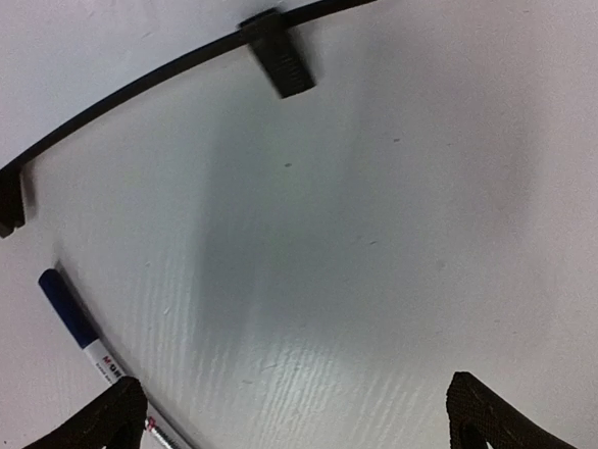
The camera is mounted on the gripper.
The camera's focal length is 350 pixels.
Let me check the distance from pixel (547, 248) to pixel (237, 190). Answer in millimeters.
about 127mm

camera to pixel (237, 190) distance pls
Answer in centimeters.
about 13.4cm

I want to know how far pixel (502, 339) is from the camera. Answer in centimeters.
about 12.2cm

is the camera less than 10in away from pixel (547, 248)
yes

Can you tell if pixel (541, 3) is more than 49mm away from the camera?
yes

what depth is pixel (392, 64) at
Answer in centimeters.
about 12.1cm

